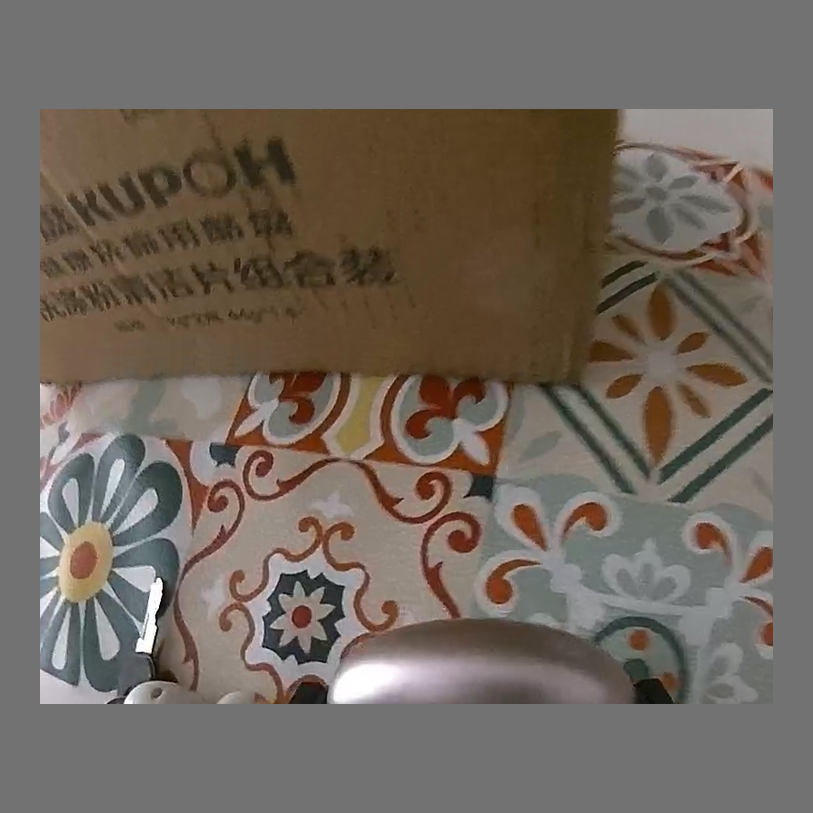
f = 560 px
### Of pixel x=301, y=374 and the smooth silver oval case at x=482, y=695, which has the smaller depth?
smooth silver oval case at x=482, y=695

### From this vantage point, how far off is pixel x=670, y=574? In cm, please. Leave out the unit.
13.1

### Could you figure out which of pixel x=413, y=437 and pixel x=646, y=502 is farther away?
pixel x=413, y=437

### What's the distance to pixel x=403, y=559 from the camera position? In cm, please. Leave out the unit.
14.8

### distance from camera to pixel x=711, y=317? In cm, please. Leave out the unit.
17.4

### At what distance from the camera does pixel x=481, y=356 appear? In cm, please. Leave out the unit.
16.0

